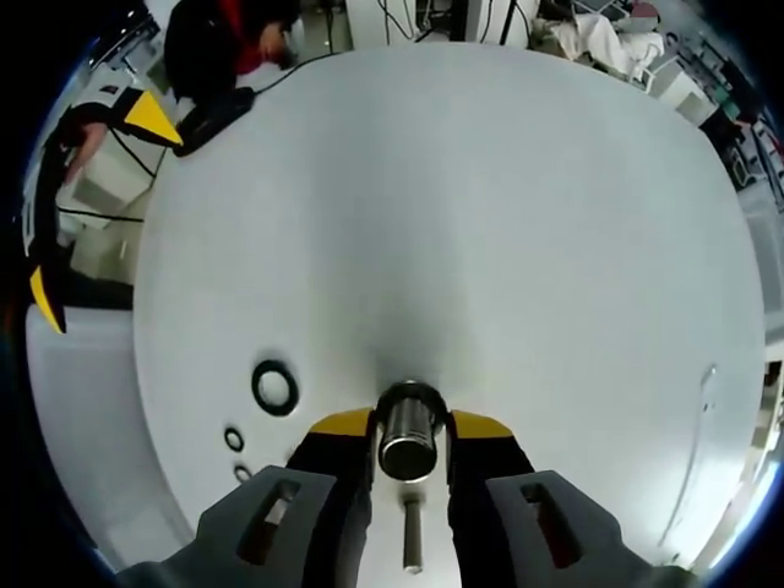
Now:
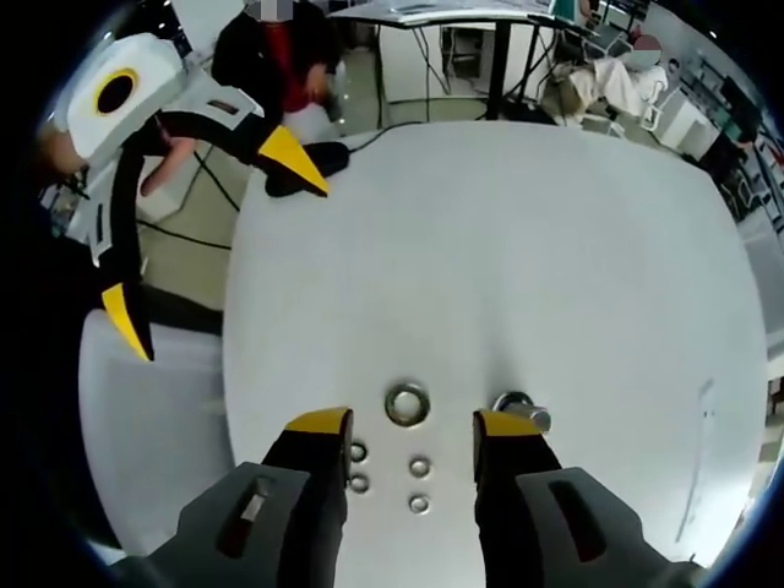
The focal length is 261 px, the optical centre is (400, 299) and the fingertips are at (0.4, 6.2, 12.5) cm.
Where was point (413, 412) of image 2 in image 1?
[282, 396]
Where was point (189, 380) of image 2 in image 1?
[113, 360]
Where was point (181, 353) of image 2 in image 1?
[101, 334]
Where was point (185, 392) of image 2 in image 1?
[111, 372]
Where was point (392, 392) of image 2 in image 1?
[257, 372]
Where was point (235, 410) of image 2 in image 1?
[149, 392]
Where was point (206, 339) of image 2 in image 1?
[122, 317]
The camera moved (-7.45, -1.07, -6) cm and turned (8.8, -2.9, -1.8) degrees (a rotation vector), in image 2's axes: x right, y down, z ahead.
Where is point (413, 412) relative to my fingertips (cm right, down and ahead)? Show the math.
In image 1: (282, 396)
Lens distortion: too large to triangulate
Depth ≈ 18.9 cm
Right of the camera ≈ 1.0 cm
Down from the camera ≈ 8.8 cm
From the fingertips = (right, down, depth) - fingertips = (1.0, 8.8, 18.9) - (0.4, 6.2, 12.5) = (0.6, 2.6, 6.4) cm
Between the fingers? no
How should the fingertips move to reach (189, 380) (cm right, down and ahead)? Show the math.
In image 1: (113, 360)
Lens distortion: too large to triangulate
Depth ≈ 19.8 cm
Right of the camera ≈ -22.2 cm
Down from the camera ≈ 8.5 cm
From the fingertips = (right, down, depth) - fingertips = (-22.2, 8.5, 19.8) - (0.4, 6.2, 12.5) = (-22.6, 2.3, 7.3) cm
Between the fingers? no
